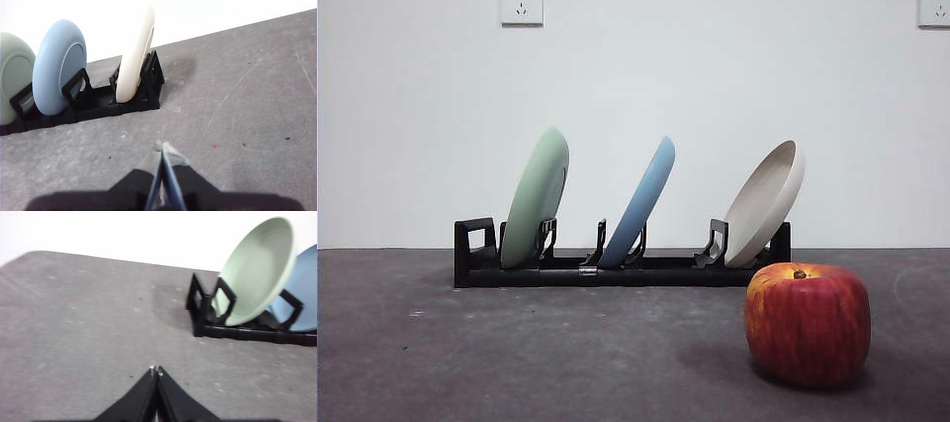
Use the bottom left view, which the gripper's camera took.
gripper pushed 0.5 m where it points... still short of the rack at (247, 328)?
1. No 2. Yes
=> 1.
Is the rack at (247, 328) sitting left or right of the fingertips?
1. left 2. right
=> 2.
